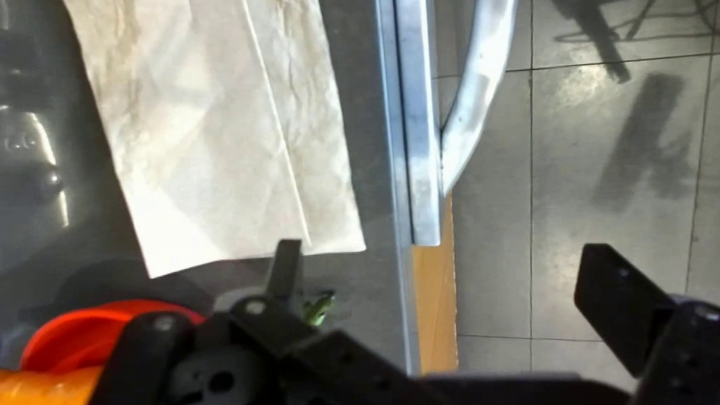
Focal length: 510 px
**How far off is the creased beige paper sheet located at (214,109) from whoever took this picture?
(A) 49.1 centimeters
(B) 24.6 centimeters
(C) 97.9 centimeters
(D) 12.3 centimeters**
(B) 24.6 centimeters

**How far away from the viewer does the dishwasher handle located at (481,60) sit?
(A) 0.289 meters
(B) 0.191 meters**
(A) 0.289 meters

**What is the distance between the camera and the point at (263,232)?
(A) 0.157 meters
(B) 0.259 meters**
(B) 0.259 meters

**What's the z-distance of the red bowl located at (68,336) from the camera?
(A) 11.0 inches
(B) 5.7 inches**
(A) 11.0 inches

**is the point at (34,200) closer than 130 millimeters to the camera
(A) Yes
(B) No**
(B) No

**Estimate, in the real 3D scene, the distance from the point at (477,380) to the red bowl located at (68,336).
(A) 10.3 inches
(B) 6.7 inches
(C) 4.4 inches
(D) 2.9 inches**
(A) 10.3 inches

